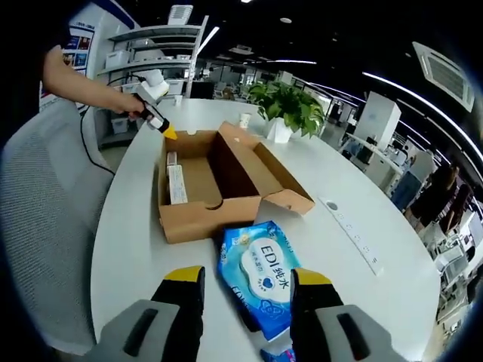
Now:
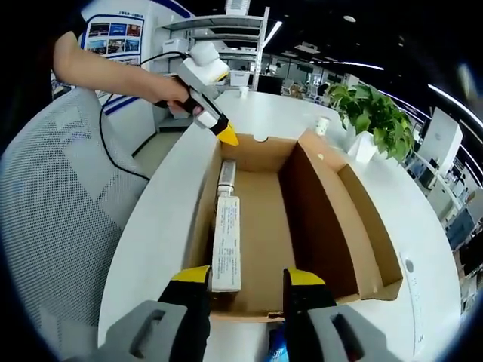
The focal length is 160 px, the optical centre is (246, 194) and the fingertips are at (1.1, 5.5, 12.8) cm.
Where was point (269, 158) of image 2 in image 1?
[198, 146]
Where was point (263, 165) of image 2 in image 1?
[194, 151]
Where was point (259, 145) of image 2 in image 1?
[191, 137]
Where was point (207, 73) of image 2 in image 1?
[156, 91]
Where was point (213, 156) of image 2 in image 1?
[162, 148]
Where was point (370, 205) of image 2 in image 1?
[278, 165]
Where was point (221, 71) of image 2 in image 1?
[165, 89]
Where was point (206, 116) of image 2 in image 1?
[155, 120]
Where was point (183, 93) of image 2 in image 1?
[141, 105]
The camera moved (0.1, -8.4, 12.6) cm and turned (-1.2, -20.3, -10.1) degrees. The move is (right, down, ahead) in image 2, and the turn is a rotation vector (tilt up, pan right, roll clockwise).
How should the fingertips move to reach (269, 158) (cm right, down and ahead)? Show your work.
Same point in image 1: (198, 146)
Lens distortion: too large to triangulate
Depth ≈ 32.6 cm
Right of the camera ≈ 4.6 cm
Down from the camera ≈ -7.5 cm
From the fingertips = (right, down, depth) - fingertips = (4.6, -7.5, 32.6) - (1.1, 5.5, 12.8) = (3.5, -13.0, 19.8) cm
Between the fingers? no
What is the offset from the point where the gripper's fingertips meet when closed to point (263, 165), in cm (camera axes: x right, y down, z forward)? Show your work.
Same point in image 1: (194, 151)
Lens distortion: too large to triangulate
Depth ≈ 33.7 cm
Right of the camera = (x - centre x) × depth / focal length = (263 - 246) × 33.7 / 160 = 3.6 cm
Down from the camera = (y - centre y) × depth / focal length = (165 - 194) × 33.7 / 160 = -6.1 cm
From the fingertips = (right, down, depth) - fingertips = (3.6, -6.1, 33.7) - (1.1, 5.5, 12.8) = (2.5, -11.6, 20.9) cm
Between the fingers? no
